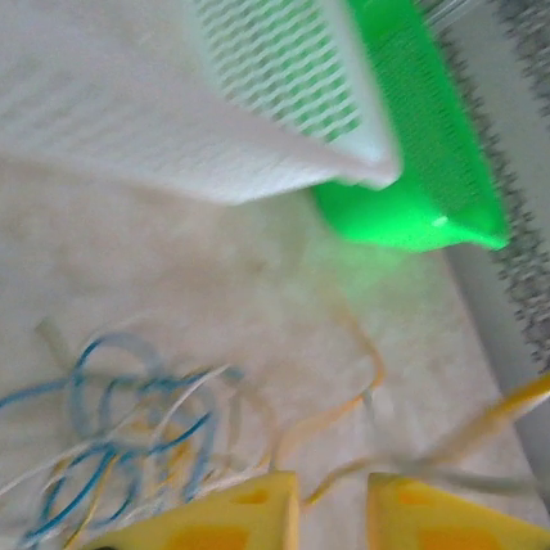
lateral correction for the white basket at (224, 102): left
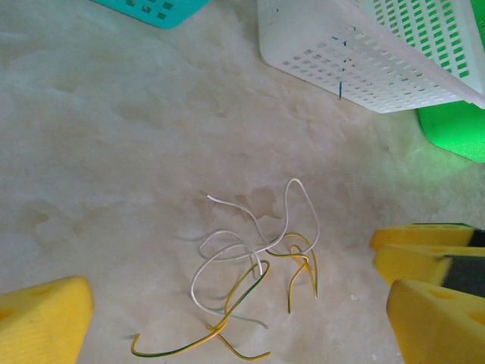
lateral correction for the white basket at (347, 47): right
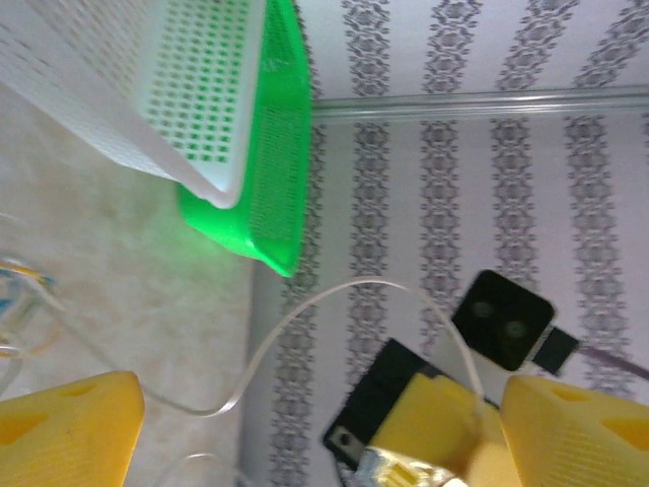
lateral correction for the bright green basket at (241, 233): left
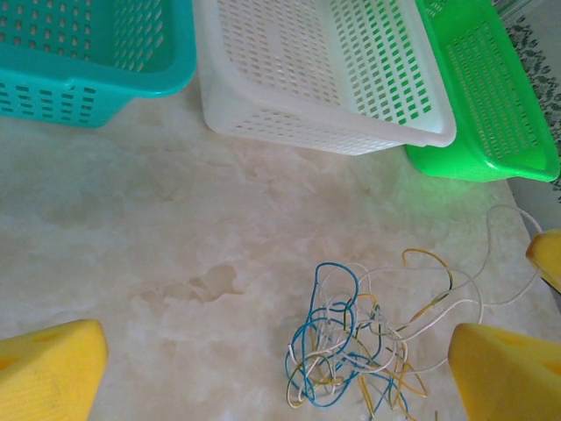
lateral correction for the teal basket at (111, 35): left
